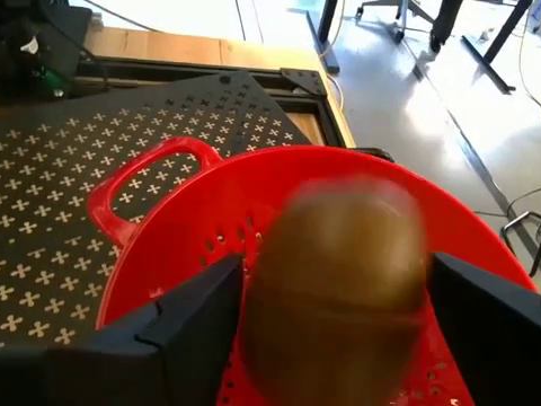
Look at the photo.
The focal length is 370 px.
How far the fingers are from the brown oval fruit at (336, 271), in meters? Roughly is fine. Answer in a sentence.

It measures 0.03 m.

